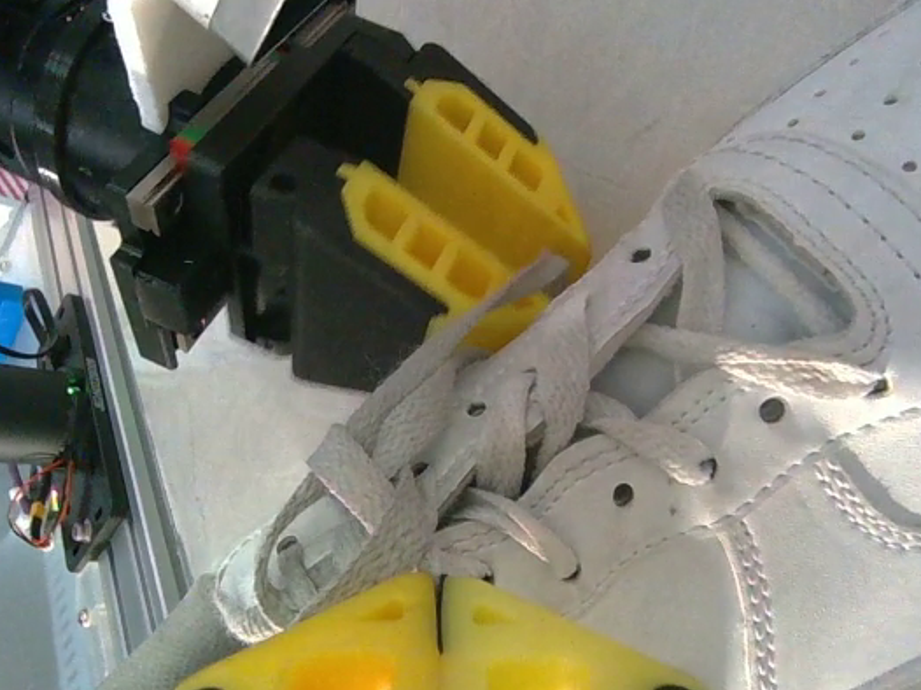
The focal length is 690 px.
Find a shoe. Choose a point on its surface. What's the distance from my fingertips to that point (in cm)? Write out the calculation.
Where the fingertips would meet: pixel (438, 615), depth ≈ 9.3 cm
Shoe: pixel (725, 459), depth ≈ 10.5 cm
Ahead = object depth - fingertip depth = 10.5 - 9.3 = 1.2 cm
Right of the fingertips ≈ 4.4 cm
Down from the fingertips ≈ -1.9 cm
Total distance = sqrt(ahead^2 + right^2 + down^2) = sqrt(1.2^2 + 4.4^2 + (-1.9)^2) = 4.9 cm
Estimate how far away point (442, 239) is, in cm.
15.1
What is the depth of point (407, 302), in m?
0.14
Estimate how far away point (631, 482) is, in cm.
10.8
